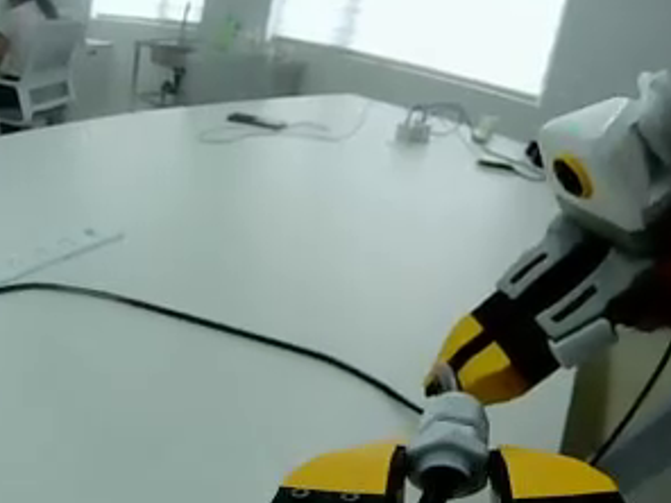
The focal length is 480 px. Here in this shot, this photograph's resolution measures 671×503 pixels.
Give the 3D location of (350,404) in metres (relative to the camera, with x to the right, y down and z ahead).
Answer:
(0.009, 0.133, 0.405)

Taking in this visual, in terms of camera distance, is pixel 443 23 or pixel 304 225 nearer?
pixel 304 225

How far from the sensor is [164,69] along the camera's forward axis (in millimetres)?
3136

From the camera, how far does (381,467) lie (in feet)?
0.326

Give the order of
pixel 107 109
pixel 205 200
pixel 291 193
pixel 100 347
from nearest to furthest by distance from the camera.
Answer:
pixel 100 347, pixel 205 200, pixel 291 193, pixel 107 109

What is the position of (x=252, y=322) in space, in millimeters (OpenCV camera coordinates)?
(-87, 73, 491)

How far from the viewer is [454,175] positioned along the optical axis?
1.164 m

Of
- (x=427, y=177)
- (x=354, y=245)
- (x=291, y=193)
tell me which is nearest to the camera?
(x=354, y=245)

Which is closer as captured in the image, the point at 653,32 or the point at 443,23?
the point at 653,32

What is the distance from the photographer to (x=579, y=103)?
6.829 feet

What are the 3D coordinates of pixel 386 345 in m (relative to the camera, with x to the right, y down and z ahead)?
(0.051, 0.097, 0.489)

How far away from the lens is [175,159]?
922mm

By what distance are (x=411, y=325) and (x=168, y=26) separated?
3.687 metres

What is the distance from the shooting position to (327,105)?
1790mm

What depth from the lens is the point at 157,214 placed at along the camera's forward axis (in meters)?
0.687

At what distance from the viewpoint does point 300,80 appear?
9.474 feet

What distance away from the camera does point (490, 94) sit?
231.7cm

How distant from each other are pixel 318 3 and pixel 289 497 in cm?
307.8

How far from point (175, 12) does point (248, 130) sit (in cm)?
281.7

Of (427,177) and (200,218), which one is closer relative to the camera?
(200,218)

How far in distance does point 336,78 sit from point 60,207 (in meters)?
2.359

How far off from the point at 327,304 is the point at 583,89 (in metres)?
2.118

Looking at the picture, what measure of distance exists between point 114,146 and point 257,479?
850 millimetres
